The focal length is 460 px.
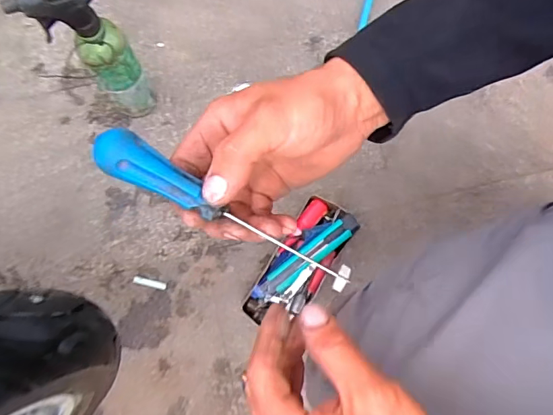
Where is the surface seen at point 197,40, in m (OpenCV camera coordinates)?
(-0.126, -0.264, 0.726)

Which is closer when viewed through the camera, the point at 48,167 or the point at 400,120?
the point at 400,120

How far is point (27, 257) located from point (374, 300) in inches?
20.29

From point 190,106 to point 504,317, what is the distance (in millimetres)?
544

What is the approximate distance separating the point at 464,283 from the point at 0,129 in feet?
2.247

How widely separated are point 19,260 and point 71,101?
0.817 ft

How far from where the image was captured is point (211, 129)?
0.290 metres

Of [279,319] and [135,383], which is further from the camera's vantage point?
[135,383]

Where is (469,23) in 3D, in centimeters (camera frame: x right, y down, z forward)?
(11.9, -11.3, 28.3)

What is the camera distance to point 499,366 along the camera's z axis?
0.318m

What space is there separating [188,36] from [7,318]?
55.2 cm

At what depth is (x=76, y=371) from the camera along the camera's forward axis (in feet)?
1.107

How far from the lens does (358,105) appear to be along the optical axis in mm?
293

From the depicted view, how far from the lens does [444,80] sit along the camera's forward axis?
0.311 metres

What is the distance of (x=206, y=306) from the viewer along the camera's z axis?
0.657m

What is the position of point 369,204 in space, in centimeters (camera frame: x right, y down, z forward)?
(13.9, -0.5, 68.6)

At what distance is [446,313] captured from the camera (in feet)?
1.074

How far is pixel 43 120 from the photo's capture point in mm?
699

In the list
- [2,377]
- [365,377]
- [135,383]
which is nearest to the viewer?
[365,377]

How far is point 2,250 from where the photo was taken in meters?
0.654

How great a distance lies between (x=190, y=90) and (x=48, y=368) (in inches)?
19.79

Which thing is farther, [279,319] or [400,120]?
[400,120]

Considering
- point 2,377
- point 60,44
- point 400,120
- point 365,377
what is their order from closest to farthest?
point 365,377, point 2,377, point 400,120, point 60,44
